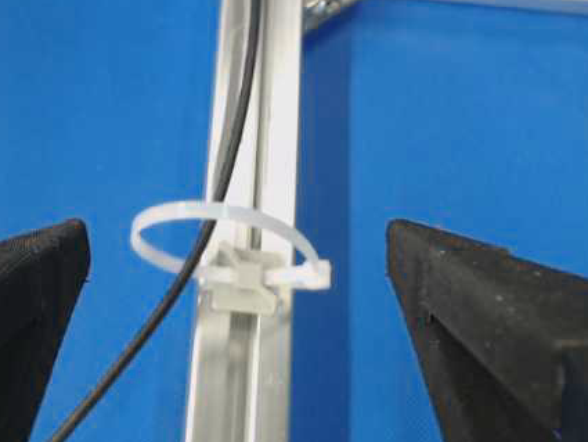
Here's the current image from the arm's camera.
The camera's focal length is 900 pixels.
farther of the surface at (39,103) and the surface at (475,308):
the surface at (39,103)
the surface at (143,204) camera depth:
0.309 m
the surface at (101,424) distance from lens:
0.275 m
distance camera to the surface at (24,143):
0.313 m
